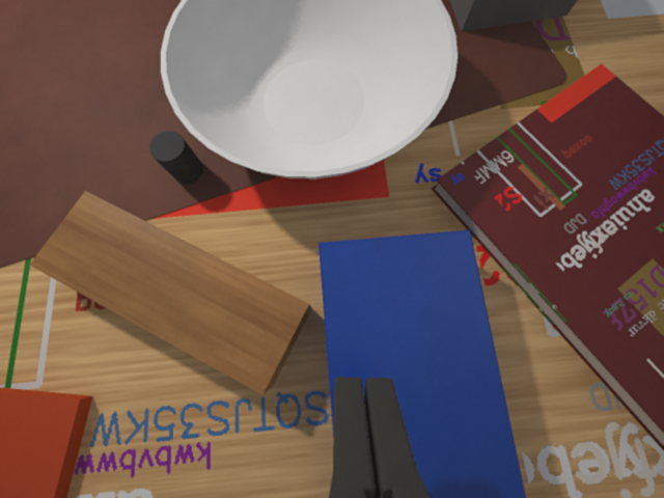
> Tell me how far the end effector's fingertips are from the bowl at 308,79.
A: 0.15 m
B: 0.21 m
B
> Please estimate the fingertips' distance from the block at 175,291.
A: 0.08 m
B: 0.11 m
B
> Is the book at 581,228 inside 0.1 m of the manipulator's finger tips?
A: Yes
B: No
B
